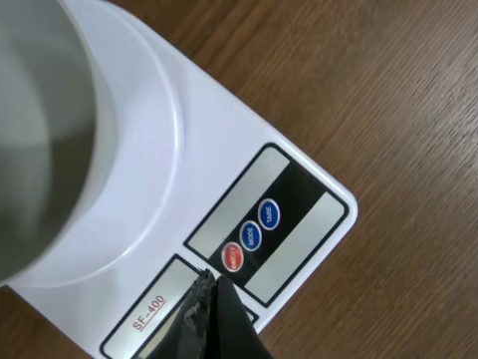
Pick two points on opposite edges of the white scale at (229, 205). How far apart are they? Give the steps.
Physical size ≈ 15.0 cm
Opposite edges: (45, 314), (226, 90)
Size in pixels = √((226 - 45)² + (314 - 90)²) = 288 px
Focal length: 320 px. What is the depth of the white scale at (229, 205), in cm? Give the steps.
Distance = focal length · physical size / size in pixels = 320 · 15.0 / 288 = 16.7 cm
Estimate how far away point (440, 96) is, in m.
0.173
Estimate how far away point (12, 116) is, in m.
0.148
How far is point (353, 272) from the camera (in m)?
0.180
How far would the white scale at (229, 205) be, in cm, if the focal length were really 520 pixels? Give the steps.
Distance = focal length · physical size / size in pixels = 520 · 15.0 / 288 = 27.1 cm
